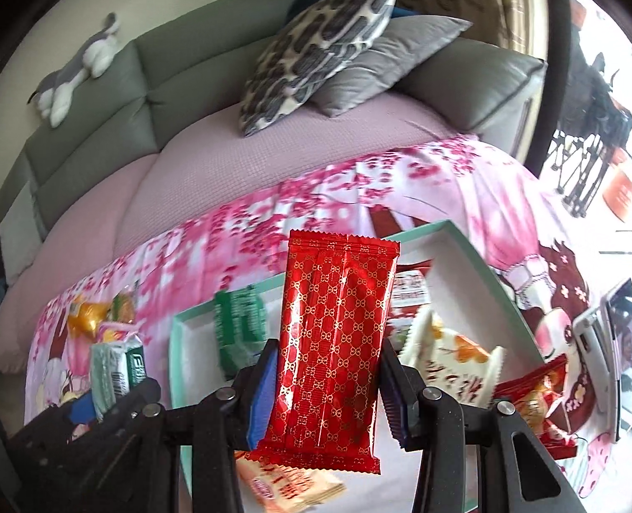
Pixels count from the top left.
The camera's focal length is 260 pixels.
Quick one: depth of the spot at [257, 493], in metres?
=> ~0.113 m
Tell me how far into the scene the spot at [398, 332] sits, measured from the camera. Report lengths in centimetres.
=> ~17.4 cm
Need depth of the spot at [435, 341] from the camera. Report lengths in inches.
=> ~5.9 in
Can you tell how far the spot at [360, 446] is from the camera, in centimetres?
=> ~8.5 cm
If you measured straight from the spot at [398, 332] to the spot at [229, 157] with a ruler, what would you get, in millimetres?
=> ~412 mm
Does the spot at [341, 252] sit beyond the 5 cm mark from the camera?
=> yep
